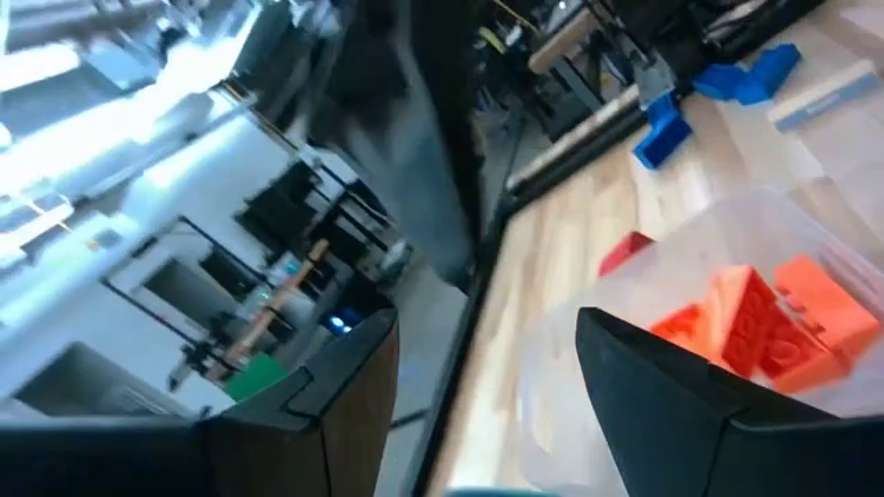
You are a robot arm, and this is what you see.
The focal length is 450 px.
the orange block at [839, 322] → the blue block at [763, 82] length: 34.4 cm
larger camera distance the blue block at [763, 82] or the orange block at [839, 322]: the blue block
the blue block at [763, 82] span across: 3.7 cm
